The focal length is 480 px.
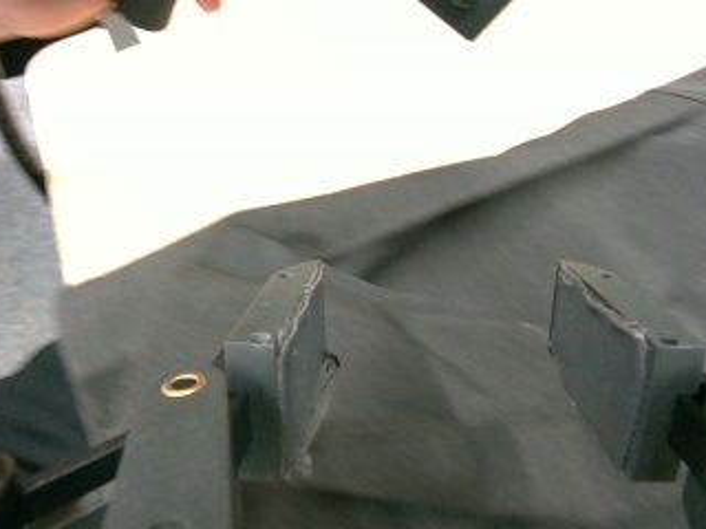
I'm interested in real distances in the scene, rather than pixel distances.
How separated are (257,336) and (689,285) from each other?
214 millimetres

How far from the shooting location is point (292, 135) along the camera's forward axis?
276 millimetres

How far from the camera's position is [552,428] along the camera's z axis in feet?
0.604

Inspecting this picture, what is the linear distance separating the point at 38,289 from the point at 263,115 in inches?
38.58

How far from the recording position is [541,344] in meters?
0.199

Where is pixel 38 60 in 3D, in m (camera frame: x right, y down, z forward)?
(-0.209, -0.137, 0.339)

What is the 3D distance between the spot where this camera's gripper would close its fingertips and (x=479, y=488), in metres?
0.109

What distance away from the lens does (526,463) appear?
0.180 m

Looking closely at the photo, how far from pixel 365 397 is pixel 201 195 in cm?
14.3

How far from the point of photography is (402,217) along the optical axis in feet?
0.772

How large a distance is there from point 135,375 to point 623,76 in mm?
296

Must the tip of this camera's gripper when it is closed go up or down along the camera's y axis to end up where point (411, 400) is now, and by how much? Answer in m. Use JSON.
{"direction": "down", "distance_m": 0.050}

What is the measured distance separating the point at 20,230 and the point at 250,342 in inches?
50.65

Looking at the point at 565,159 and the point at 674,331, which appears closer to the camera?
the point at 674,331

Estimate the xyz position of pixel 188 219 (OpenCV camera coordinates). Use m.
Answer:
(-0.085, -0.024, 0.260)

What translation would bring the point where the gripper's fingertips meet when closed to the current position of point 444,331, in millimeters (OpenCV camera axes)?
(21, 23, 96)

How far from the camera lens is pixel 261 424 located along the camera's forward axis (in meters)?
0.065

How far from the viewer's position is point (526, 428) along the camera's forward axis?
0.609 feet

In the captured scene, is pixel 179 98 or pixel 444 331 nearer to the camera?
pixel 444 331

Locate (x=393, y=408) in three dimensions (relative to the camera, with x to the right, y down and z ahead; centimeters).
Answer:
(1.7, 6.0, 19.7)

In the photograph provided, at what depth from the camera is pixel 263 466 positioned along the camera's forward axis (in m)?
0.067

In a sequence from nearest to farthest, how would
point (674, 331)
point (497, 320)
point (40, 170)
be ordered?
point (674, 331) < point (497, 320) < point (40, 170)

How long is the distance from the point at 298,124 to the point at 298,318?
227 millimetres

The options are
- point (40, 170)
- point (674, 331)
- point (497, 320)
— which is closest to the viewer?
point (674, 331)

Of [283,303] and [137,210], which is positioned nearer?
[283,303]

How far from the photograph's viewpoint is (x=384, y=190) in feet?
0.806

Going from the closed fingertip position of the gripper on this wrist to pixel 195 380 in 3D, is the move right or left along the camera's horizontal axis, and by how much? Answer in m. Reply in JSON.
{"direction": "left", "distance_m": 0.038}
